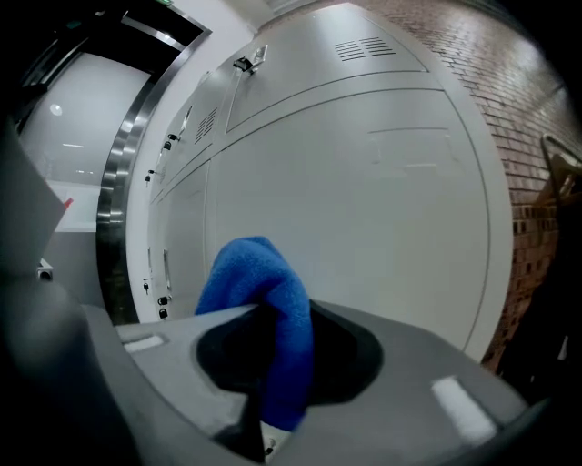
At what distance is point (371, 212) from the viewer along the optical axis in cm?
8.5

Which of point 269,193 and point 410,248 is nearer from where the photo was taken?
point 410,248

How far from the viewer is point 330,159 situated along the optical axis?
9.9 centimetres

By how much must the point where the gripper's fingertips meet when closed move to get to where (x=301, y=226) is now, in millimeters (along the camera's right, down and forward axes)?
(15, -57, 3)

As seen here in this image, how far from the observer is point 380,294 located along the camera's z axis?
0.264ft

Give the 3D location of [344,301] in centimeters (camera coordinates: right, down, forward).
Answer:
(3.9, 5.2, 9.2)

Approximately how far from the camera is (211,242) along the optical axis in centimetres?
16.8

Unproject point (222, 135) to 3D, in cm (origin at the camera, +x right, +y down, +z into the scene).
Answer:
(-10.6, -14.8, 17.2)

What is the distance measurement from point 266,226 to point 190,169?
0.23 metres

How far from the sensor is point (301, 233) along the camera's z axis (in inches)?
4.29

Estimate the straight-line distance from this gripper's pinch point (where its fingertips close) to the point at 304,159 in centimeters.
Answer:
11.6

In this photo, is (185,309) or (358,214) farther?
(185,309)

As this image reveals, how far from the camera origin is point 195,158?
212mm

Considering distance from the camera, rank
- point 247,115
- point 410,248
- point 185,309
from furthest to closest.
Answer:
point 185,309 > point 247,115 > point 410,248

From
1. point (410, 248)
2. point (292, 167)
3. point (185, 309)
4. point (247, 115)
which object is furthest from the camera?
point (185, 309)

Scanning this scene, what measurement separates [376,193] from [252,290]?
0.345 ft

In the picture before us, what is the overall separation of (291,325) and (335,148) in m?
0.13

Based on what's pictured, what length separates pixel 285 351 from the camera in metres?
0.08

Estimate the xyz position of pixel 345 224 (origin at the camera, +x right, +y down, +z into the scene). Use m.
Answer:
(0.038, -0.005, 0.094)

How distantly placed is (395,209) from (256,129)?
163 millimetres

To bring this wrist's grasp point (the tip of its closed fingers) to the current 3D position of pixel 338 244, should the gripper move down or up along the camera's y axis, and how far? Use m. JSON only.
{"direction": "up", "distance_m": 0.044}

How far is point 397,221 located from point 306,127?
0.11 meters

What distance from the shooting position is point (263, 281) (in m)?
0.08

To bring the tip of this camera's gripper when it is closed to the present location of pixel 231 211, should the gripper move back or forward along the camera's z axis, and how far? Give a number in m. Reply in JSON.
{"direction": "forward", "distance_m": 0.043}

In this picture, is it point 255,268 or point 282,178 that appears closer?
point 255,268

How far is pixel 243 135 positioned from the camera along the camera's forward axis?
148 millimetres

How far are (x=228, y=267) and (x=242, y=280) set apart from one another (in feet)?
0.04
